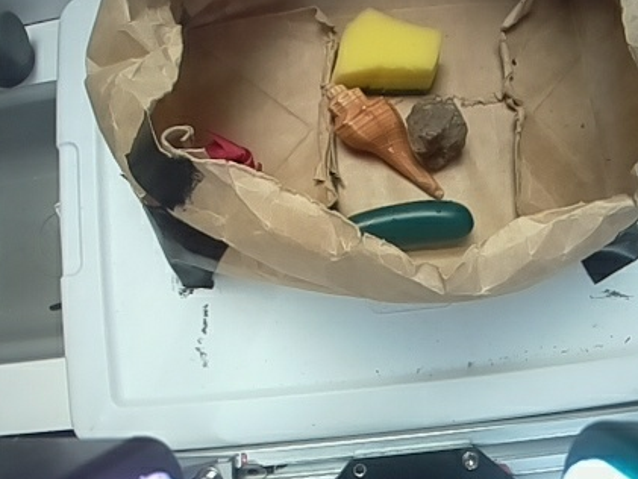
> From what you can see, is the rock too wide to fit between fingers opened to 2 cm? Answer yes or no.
yes
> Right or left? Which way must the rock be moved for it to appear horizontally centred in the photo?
left
